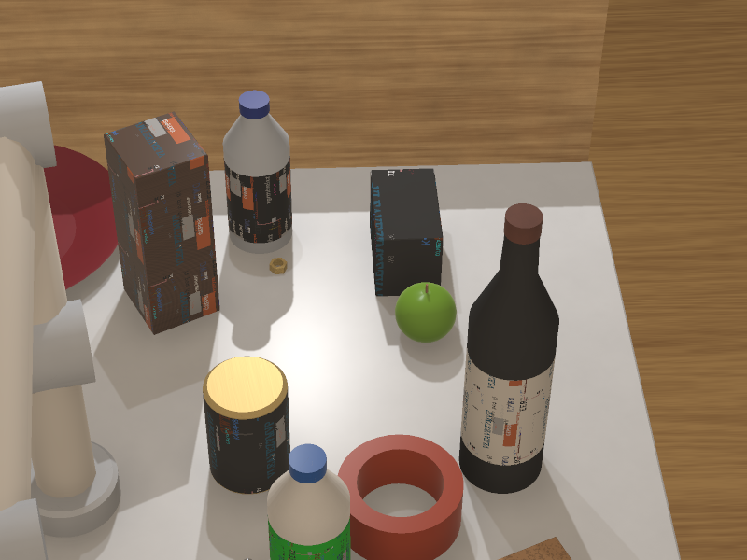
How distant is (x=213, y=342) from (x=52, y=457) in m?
0.27

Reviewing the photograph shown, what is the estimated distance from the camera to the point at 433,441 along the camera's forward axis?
1.53m

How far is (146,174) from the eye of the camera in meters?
1.49

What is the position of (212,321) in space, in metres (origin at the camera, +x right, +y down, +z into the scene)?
(-0.161, 0.041, 1.638)

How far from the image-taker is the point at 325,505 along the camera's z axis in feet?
4.27

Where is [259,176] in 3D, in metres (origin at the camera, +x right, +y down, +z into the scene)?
(-0.114, -0.103, 1.638)

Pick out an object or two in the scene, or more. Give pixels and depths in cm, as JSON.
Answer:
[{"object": "box", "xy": [404, 230], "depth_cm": 162.2}]

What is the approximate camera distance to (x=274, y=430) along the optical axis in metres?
1.43

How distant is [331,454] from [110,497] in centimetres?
20.7

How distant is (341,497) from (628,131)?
7.031 ft

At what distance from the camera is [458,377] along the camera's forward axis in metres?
1.59

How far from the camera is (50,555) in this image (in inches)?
56.22

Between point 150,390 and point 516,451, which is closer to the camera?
point 516,451

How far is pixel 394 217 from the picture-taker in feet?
5.37

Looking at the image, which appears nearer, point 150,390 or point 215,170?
point 150,390

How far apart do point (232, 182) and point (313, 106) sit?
0.22m

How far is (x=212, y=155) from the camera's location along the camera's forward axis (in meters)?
1.88

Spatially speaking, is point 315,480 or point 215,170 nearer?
point 315,480
